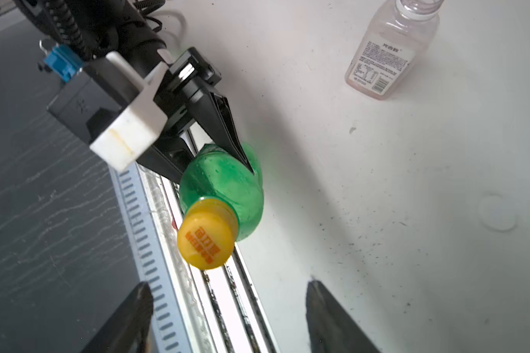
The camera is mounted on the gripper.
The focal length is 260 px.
The off-center distance of the translucent green bottle at column 221, row 188 from the gripper centerline is 0.6 cm to the left.
The off-center distance of the orange-yellow cap at column 206, row 239 from the gripper centerline is 1.2 cm to the left.
The off-center distance of the white cap at column 497, row 214 from the gripper centerline is 33.1 cm to the right.
The forward distance from the fingertips along the gripper's axis to the white cap at column 497, row 214 is 19.2 cm.
The gripper's remaining advance to be level with the orange-yellow cap at column 206, row 239 is 3.1 cm.
Depth-wise, along the approach, the translucent green bottle at column 221, row 188 lies in front of the fingers by 7.6 cm.
